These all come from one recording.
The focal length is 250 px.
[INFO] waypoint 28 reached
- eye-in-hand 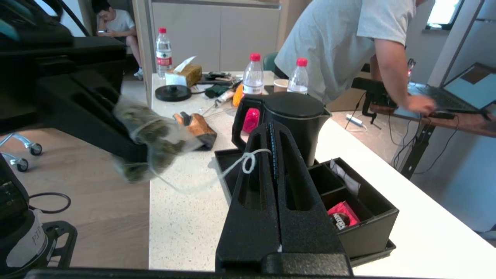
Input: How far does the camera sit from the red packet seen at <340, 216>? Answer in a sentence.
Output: The camera sees the red packet seen at <340, 216> at a depth of 42.0 centimeters.
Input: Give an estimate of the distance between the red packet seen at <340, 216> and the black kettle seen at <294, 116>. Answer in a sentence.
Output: A straight line from the red packet seen at <340, 216> to the black kettle seen at <294, 116> would be 19.1 centimeters long.
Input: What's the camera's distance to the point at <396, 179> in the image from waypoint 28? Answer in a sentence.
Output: The z-distance from the camera to the point at <396, 179> in the image from waypoint 28 is 61.1 centimeters.
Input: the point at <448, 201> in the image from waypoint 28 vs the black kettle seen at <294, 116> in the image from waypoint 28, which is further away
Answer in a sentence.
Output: Of the point at <448, 201> in the image from waypoint 28 and the black kettle seen at <294, 116> in the image from waypoint 28, the camera is farther from the point at <448, 201> in the image from waypoint 28.
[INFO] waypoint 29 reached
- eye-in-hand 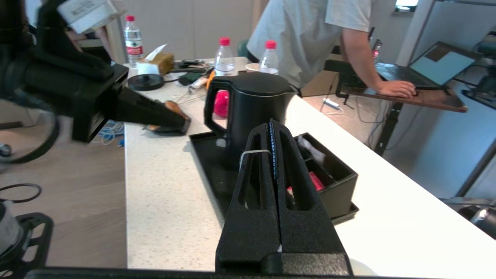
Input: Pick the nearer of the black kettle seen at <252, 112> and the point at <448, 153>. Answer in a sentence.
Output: For the black kettle seen at <252, 112> versus the point at <448, 153>, closer to the camera is the black kettle seen at <252, 112>.
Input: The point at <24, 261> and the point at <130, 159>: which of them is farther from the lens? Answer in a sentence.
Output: For the point at <24, 261> versus the point at <130, 159>, the deeper object is the point at <130, 159>.
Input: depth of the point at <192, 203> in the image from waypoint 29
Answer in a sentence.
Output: The point at <192, 203> in the image from waypoint 29 lies at roughly 48.2 centimeters from the camera.
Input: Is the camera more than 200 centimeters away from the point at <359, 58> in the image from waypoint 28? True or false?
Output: false
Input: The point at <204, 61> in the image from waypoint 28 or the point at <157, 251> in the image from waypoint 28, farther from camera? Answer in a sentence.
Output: Of the point at <204, 61> in the image from waypoint 28 and the point at <157, 251> in the image from waypoint 28, the one farther from the camera is the point at <204, 61> in the image from waypoint 28.
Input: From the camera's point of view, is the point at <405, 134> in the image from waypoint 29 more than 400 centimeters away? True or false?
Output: false
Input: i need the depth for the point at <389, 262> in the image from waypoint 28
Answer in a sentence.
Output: The point at <389, 262> in the image from waypoint 28 appears at a camera distance of 41.6 centimeters.
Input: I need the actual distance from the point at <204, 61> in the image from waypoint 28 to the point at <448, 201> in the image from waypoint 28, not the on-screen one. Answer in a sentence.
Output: The estimated distance from the point at <448, 201> in the image from waypoint 28 to the point at <204, 61> in the image from waypoint 28 is 196.9 centimeters.
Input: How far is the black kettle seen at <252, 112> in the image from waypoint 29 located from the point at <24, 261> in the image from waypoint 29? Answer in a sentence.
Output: In the real scene, the black kettle seen at <252, 112> in the image from waypoint 29 and the point at <24, 261> in the image from waypoint 29 are separated by 47.8 centimeters, point to point.
